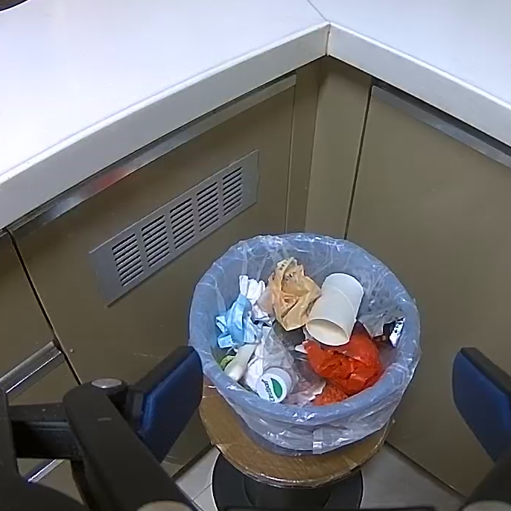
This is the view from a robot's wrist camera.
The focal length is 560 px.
Input: For someone facing the lens head-on, which arm, right or left, would have to reach across their body to touch the white paper cup? Format: JSON
Output: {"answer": "right"}
Input: If this photo were placed immediately to the left of another photo, would the red crumpled wrapper be closer to the join than to this photo's outer edge? Format: JSON
Output: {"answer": "yes"}
